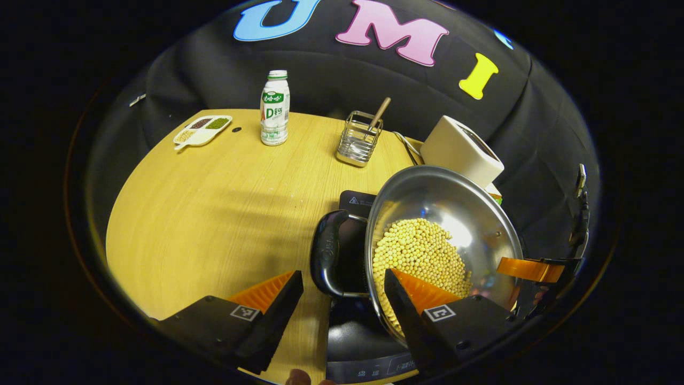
**Question:** Which of these two is further from the camera: the bottle located at (274, 110), the spot at (248, 225)?
**Answer:** The bottle located at (274, 110).

**Question:** what is distance of the spot at (337, 204) to the camera
**Answer:** 29.9 cm.

**Question:** how far away is the spot at (300, 125) from the camera in this shot
**Answer:** 46.6 cm.

**Question:** Distance from camera to the spot at (298, 228): does it exceed 10 cm?
**Answer:** Yep.

